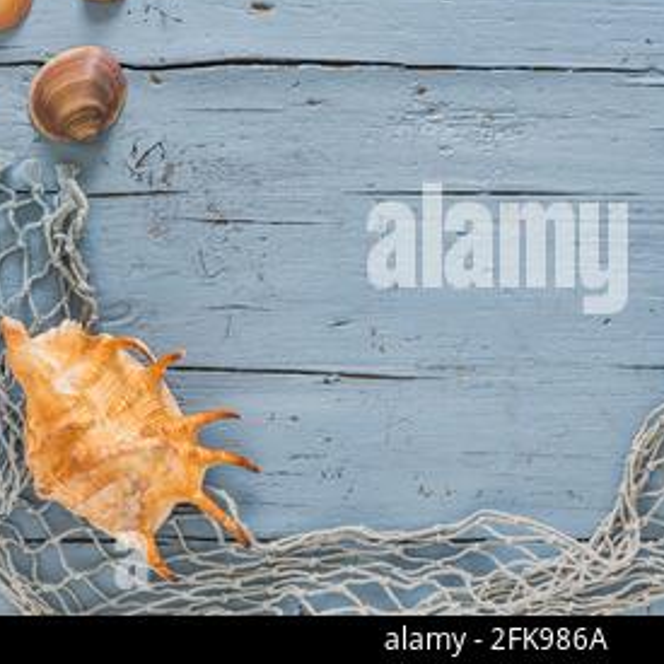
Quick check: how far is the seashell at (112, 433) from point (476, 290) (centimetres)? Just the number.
15.0
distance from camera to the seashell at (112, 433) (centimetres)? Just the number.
77.8
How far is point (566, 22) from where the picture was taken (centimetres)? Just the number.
80.9
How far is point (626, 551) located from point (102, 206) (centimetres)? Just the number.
24.4
